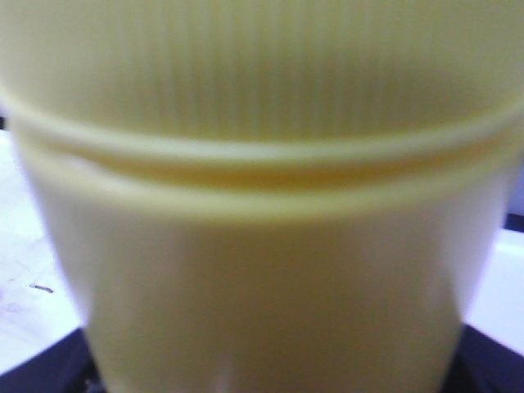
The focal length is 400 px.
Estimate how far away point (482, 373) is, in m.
0.06
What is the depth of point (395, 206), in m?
0.14
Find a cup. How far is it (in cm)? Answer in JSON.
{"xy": [270, 180], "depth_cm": 16.4}
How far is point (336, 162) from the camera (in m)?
0.16
